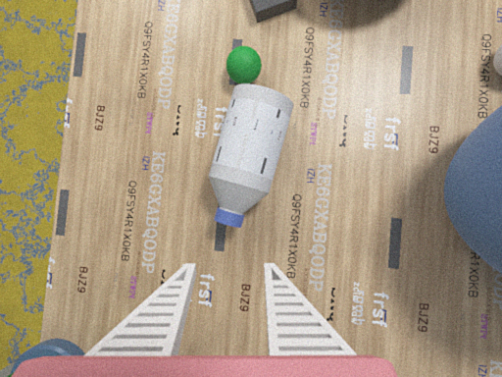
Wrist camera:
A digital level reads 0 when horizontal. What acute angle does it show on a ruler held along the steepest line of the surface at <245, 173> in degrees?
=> Approx. 13°
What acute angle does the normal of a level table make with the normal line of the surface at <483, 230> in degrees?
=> Approx. 84°
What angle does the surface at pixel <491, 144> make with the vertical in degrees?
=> Approx. 4°
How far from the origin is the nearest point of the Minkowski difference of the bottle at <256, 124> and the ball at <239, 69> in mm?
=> Approx. 14 millimeters
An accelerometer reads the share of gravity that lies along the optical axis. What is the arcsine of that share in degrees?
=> Approx. 85°
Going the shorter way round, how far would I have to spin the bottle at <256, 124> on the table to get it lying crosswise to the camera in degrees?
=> Approx. 74°
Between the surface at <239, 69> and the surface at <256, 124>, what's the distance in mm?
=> Approx. 76 millimeters
